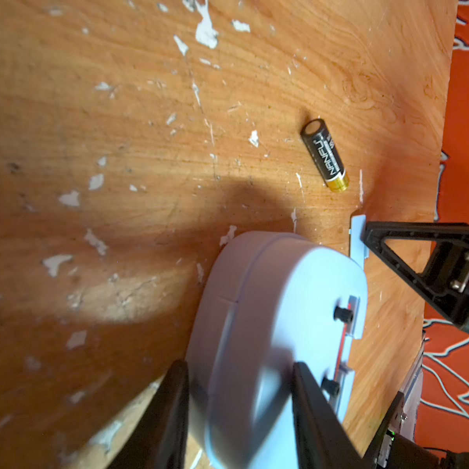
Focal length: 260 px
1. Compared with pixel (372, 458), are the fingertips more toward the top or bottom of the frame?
Top.
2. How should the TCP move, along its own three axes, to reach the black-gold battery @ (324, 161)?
Right by 47 millimeters, up by 50 millimeters, forward by 94 millimeters.
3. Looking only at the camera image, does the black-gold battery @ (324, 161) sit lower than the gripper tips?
No.
